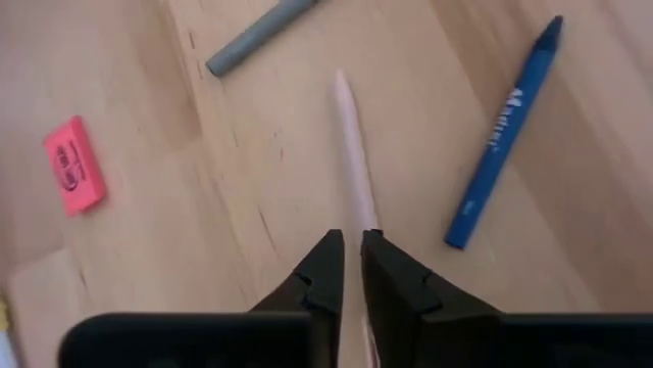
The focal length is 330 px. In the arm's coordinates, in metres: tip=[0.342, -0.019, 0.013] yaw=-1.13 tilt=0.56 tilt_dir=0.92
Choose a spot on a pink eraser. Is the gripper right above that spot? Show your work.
Pink eraser: at (74, 166)
Spot straight below the gripper: (365, 241)
Gap right in the image ~ -0.143 m
Gap up in the image ~ 0.035 m
Image right, in the arm's axes = (cos(yaw), sin(yaw)) = (cos(-1.13), sin(-1.13)) = (0.427, -0.904)
Image up, in the arm's axes = (-sin(yaw), cos(yaw)) = (0.904, 0.427)
Move = gap right * image right + gap up * image up = -0.143 * (0.427, -0.904) + 0.035 * (0.904, 0.427) = (-0.029, 0.144) m
Target = tip + move = (0.342, -0.019) + (-0.029, 0.144) = (0.313, 0.125) m
Distance to move = sqrt((-0.029)**2 + 0.144**2) = 0.147 m
Lined up (within 0.02 m)? 0.147 >= 0.02, so no
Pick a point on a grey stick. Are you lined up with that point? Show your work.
Grey stick: at (257, 38)
Spot straight below the gripper: (365, 241)
Gap right in the image ~ -0.046 m
Gap up in the image ~ 0.088 m
Image right, in the arm's axes = (cos(yaw), sin(yaw)) = (cos(-1.13), sin(-1.13)) = (0.427, -0.904)
Image up, in the arm's axes = (-sin(yaw), cos(yaw)) = (0.904, 0.427)
Move = gap right * image right + gap up * image up = -0.046 * (0.427, -0.904) + 0.088 * (0.904, 0.427) = (0.060, 0.079) m
Target = tip + move = (0.342, -0.019) + (0.060, 0.079) = (0.402, 0.060) m
Distance to move = sqrt(0.060**2 + 0.079**2) = 0.099 m
Lined up (within 0.02 m)? 0.099 >= 0.02, so no
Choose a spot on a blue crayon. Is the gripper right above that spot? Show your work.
Blue crayon: at (502, 138)
Spot straight below the gripper: (365, 241)
Gap right in the image ~ 0.049 m
Gap up in the image ~ 0.036 m
Image right, in the arm's axes = (cos(yaw), sin(yaw)) = (cos(-1.13), sin(-1.13)) = (0.427, -0.904)
Image up, in the arm's axes = (-sin(yaw), cos(yaw)) = (0.904, 0.427)
Move = gap right * image right + gap up * image up = 0.049 * (0.427, -0.904) + 0.036 * (0.904, 0.427) = (0.053, -0.029) m
Target = tip + move = (0.342, -0.019) + (0.053, -0.029) = (0.395, -0.048) m
Distance to move = sqrt(0.053**2 + (-0.029)**2) = 0.060 m
Lined up (within 0.02 m)? 0.060 >= 0.02, so no
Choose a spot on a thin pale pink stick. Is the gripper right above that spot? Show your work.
Thin pale pink stick: at (352, 144)
Spot straight below the gripper: (365, 241)
Gap right in the image ~ -0.005 m
Gap up in the image ~ 0.039 m
Image right, in the arm's axes = (cos(yaw), sin(yaw)) = (cos(-1.13), sin(-1.13)) = (0.427, -0.904)
Image up, in the arm's axes = (-sin(yaw), cos(yaw)) = (0.904, 0.427)
Move = gap right * image right + gap up * image up = -0.005 * (0.427, -0.904) + 0.039 * (0.904, 0.427) = (0.033, 0.021) m
Target = tip + move = (0.342, -0.019) + (0.033, 0.021) = (0.375, 0.002) m
Distance to move = sqrt(0.033**2 + 0.021**2) = 0.039 m
Lined up (within 0.02 m)? 0.039 >= 0.02, so no
